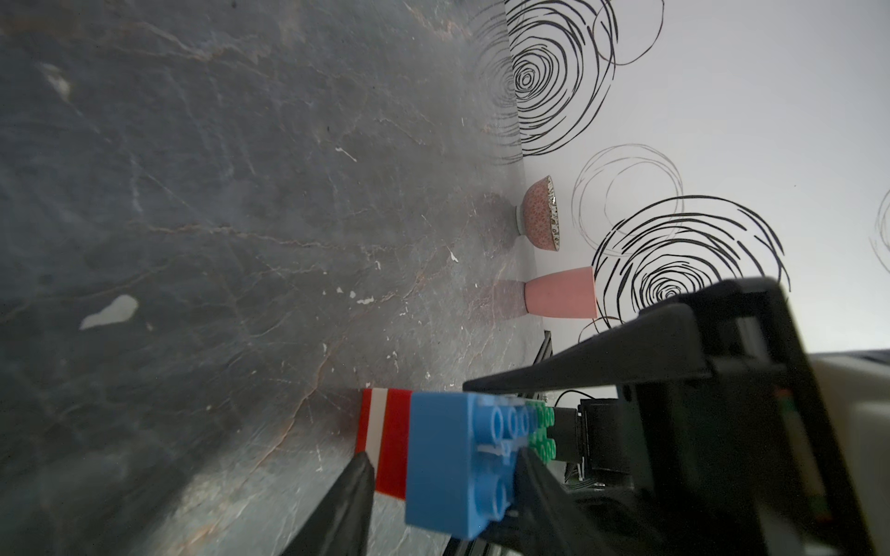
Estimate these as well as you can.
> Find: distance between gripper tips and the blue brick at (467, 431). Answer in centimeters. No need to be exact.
2 centimeters.
